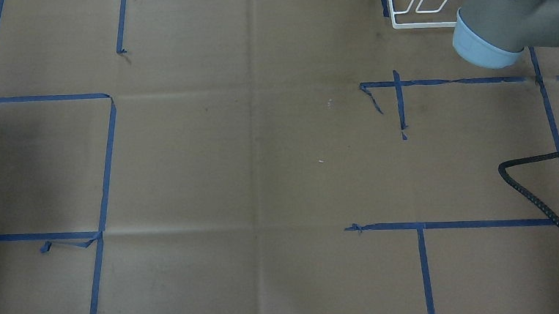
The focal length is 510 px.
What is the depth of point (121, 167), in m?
0.839
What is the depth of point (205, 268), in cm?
77.0
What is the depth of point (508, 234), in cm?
76.6
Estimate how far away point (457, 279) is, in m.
0.742
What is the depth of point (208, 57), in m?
0.913
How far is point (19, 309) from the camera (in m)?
0.757
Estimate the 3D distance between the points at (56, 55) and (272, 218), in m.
0.491
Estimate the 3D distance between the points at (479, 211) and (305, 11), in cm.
44.4
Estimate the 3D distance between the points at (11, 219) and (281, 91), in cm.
48.3
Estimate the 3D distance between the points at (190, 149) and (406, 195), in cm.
35.1
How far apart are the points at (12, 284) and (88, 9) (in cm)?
49.6
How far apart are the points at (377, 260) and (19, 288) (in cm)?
53.8
